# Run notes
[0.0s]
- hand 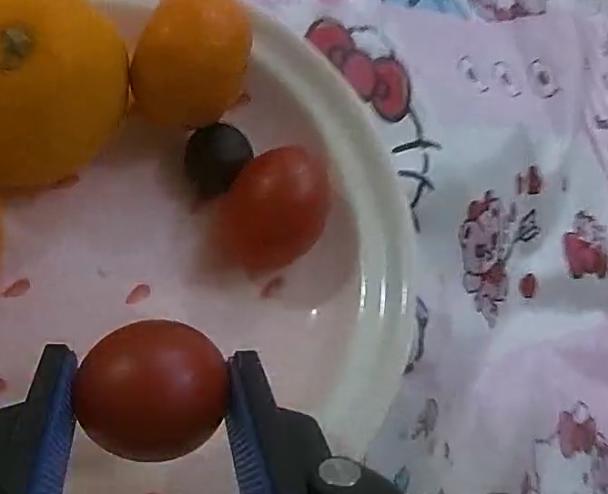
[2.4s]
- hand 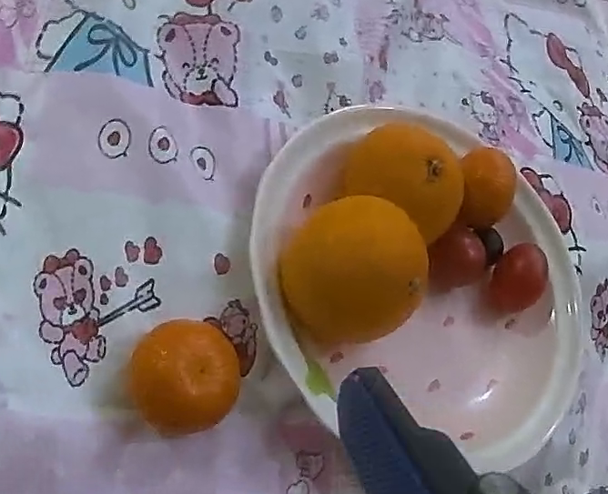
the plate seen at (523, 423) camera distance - 26.2 cm
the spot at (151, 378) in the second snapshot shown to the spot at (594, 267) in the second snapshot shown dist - 29.0 cm
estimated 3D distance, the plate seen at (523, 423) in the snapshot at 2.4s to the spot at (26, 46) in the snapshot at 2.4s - 30.8 cm
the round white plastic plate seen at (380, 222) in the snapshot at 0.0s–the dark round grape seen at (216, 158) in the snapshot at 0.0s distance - 5.6 cm
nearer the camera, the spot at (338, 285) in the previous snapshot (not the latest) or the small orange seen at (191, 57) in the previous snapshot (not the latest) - The small orange seen at (191, 57) in the previous snapshot (not the latest)
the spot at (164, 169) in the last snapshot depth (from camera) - 24.3 cm
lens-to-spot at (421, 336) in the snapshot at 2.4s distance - 28.3 cm
